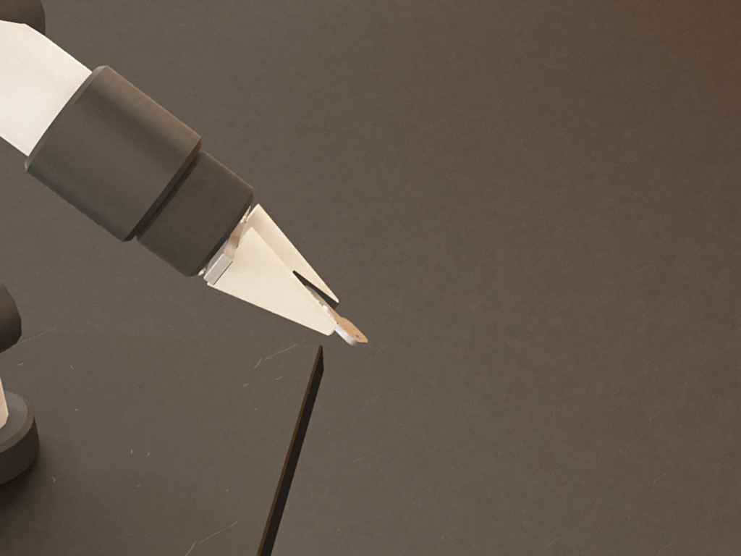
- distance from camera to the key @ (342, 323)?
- Approximately 0.67 metres
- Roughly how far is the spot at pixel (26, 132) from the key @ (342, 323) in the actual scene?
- Approximately 0.18 metres
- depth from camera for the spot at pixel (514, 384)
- Approximately 2.23 metres
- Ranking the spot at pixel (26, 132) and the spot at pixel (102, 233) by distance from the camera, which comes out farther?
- The spot at pixel (102, 233)
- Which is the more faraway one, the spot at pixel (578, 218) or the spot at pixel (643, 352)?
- The spot at pixel (578, 218)
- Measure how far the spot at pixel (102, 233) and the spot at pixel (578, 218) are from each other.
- Approximately 0.98 metres
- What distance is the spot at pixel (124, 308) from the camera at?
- Approximately 2.47 metres
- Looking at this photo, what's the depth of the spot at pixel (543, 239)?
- Approximately 2.64 metres
